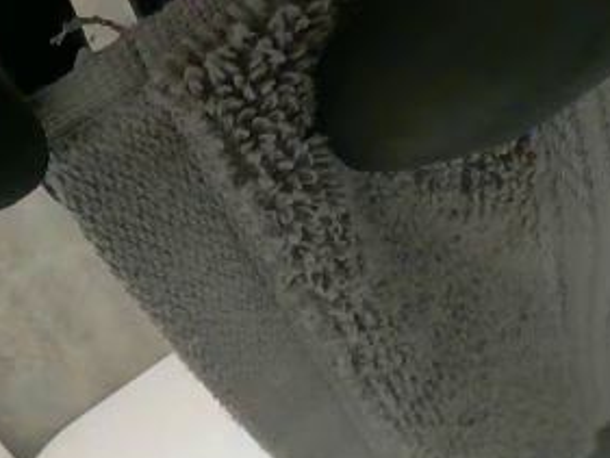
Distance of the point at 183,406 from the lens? 631 mm
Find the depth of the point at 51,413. 729 mm
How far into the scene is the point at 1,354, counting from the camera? 708 mm
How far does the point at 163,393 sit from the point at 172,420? 52 mm
